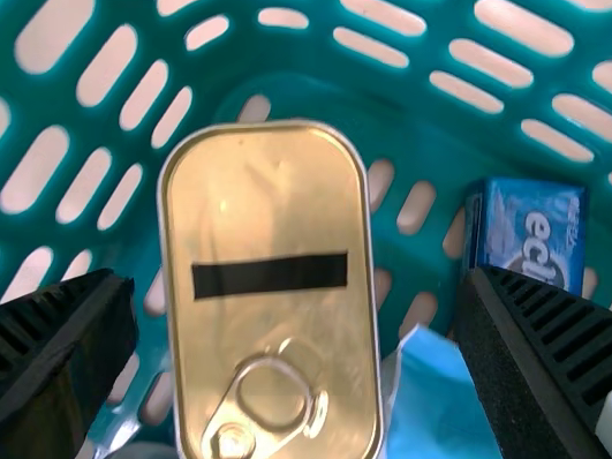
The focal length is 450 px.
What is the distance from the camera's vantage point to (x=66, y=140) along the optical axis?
0.363 feet

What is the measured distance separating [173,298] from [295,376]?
0.039m

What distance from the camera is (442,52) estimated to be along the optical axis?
0.428 feet

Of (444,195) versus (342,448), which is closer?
(342,448)

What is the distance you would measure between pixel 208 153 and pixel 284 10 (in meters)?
0.052

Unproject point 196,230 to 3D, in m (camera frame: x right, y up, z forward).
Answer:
(-0.029, 0.000, 0.122)

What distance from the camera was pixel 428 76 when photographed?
0.472 ft

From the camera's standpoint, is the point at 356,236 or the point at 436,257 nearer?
the point at 356,236

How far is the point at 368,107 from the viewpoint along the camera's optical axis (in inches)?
6.72

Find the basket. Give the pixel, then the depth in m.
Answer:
[420, 144], 0.171 m

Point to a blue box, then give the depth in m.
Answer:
[528,231], 0.149 m

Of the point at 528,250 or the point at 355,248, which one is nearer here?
the point at 355,248

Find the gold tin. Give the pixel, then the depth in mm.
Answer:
(276, 213), 122 mm

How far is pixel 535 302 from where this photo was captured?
0.096 metres

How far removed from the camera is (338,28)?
0.456 feet

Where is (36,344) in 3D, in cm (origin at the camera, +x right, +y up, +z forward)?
(-5.1, -2.2, 8.6)

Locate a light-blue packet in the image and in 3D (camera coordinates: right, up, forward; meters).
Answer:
[443,433], at (0.038, -0.056, 0.121)

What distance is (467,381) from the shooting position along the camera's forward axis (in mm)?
134

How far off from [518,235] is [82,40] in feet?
0.451

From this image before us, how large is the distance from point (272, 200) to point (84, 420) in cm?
6.6

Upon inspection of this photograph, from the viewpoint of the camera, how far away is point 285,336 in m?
0.122
